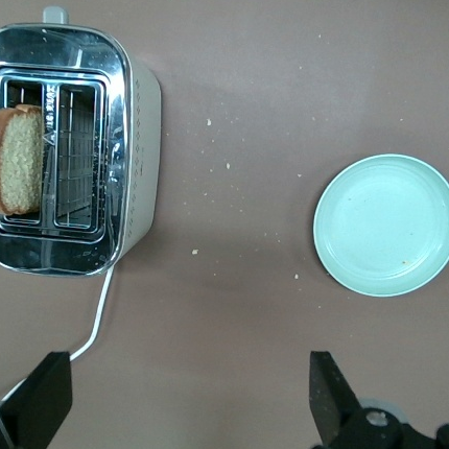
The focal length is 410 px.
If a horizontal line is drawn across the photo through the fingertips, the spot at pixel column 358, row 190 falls above it.
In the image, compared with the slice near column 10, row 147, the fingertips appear lower.
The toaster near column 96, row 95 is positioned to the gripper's left.
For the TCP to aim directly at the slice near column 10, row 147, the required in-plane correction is 0.177 meters to the left and 0.098 meters up.
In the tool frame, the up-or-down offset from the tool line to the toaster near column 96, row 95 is 0.148 meters up.
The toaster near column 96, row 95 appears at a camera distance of 0.380 meters.
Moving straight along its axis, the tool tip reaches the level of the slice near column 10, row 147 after 0.209 meters.
